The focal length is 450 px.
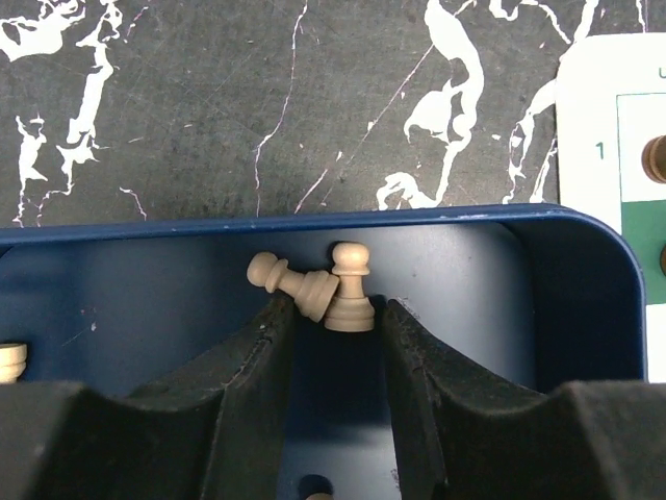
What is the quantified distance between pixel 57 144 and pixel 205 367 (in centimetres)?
10.8

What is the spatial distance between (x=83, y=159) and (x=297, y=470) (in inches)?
4.98

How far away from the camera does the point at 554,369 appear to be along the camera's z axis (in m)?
0.139

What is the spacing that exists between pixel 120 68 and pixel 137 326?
86 millimetres

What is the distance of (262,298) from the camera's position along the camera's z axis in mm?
151

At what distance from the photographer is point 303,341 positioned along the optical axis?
5.99 inches

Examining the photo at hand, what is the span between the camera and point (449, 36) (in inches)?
6.03

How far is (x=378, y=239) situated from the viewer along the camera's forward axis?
0.151 metres

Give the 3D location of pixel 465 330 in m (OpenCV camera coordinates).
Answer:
(0.045, 0.027, 0.152)

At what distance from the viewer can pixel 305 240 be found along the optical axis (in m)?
0.151

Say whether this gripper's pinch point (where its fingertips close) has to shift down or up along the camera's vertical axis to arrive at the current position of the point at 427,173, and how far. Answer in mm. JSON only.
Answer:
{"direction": "up", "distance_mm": 45}

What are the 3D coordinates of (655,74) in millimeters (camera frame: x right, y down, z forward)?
(112, -61, 153)

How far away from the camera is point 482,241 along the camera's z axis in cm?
15.2

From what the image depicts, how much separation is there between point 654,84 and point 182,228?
0.164 metres

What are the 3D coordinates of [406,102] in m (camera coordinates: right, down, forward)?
(0.025, -0.050, 0.153)

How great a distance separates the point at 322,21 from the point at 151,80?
0.199 ft

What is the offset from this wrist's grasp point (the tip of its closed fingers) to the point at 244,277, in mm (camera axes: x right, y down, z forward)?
(-31, -10, 2)

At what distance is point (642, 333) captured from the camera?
9.5 cm

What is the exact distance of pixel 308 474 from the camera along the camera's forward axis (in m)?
0.152

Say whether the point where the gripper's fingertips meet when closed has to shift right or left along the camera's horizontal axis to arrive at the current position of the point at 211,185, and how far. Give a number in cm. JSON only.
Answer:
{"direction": "left", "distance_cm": 4.2}

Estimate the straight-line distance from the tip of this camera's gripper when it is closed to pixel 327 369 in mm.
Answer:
22

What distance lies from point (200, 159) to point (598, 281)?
0.407 feet
